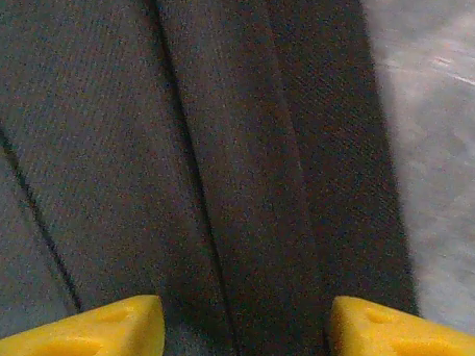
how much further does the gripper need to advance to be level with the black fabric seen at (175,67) 0.9 inches
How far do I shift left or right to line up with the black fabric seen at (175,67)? left 0.6 inches
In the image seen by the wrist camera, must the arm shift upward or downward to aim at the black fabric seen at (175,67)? up
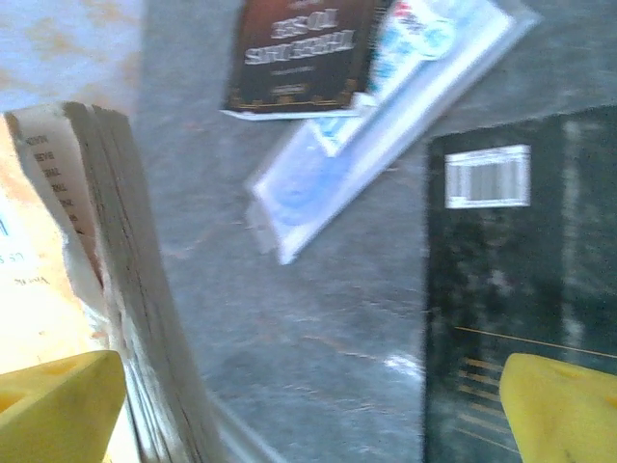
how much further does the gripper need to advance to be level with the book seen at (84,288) 0.4 inches
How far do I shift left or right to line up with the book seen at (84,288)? left 2.3 inches
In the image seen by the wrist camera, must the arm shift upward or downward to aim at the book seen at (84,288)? up
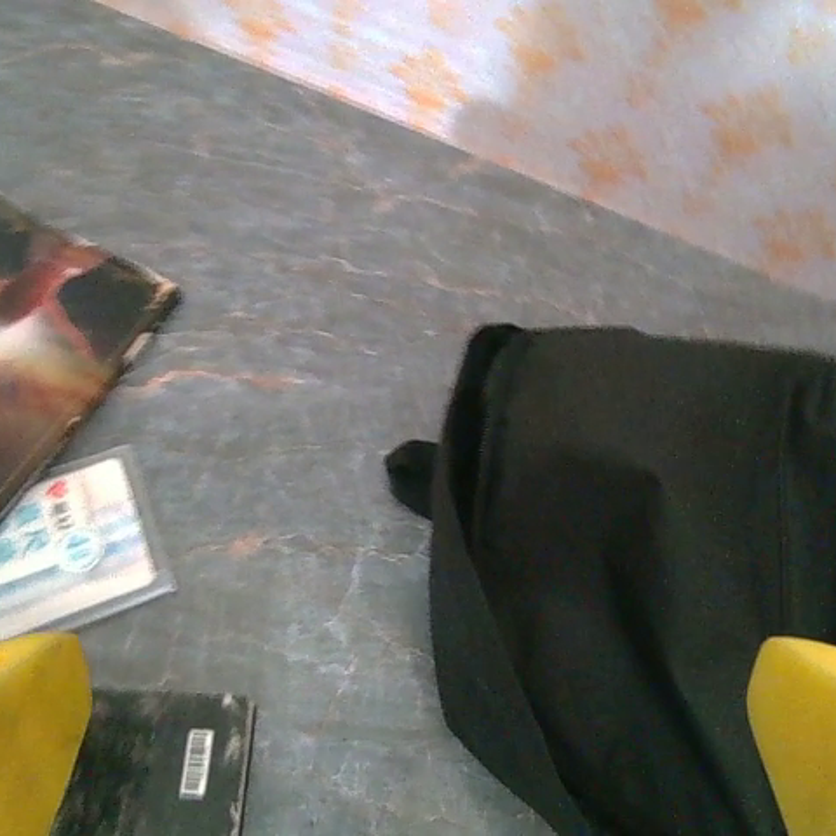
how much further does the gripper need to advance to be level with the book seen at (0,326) 11.8 inches
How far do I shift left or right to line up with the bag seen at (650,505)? right 4.0 inches
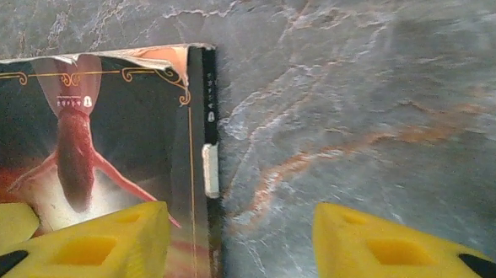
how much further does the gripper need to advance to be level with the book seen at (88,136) 2.3 inches
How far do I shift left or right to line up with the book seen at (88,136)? left 2.8 inches
